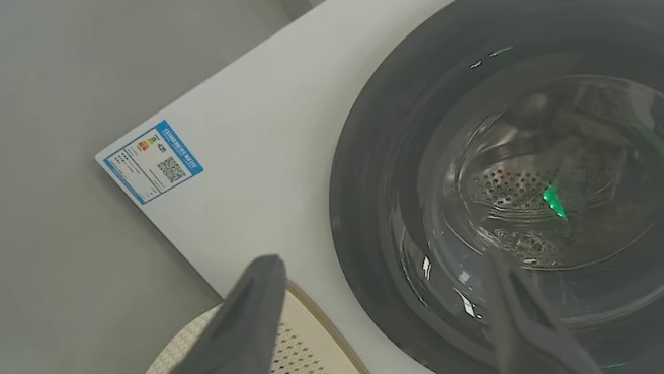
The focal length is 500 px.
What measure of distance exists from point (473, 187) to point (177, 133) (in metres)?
0.33

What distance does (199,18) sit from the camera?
3.176 feet

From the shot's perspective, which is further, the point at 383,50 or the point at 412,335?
the point at 412,335

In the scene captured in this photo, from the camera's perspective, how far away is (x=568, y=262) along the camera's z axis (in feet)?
1.83

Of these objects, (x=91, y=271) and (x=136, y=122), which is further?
(x=136, y=122)

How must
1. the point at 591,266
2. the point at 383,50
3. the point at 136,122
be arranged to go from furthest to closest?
the point at 136,122 > the point at 591,266 > the point at 383,50

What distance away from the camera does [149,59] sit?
812 mm

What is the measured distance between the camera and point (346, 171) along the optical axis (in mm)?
503

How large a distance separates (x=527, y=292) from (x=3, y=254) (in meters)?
0.56

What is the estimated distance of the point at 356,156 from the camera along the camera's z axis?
0.49m

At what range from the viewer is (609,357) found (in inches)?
20.84

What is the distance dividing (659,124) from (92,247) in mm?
619

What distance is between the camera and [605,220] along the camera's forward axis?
521 mm

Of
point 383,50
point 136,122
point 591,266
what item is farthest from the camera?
point 136,122

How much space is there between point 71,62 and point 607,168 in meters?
0.67

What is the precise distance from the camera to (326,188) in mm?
557

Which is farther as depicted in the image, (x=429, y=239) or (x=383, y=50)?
(x=429, y=239)

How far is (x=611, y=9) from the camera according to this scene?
381 millimetres

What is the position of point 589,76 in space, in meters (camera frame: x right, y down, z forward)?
(0.240, -0.103, 0.438)

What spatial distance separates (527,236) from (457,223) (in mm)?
86

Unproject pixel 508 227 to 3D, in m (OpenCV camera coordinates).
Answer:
(0.211, 0.049, 0.565)

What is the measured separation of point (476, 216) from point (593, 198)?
0.434 ft

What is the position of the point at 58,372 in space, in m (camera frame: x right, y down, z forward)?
(-0.264, 0.181, 0.506)
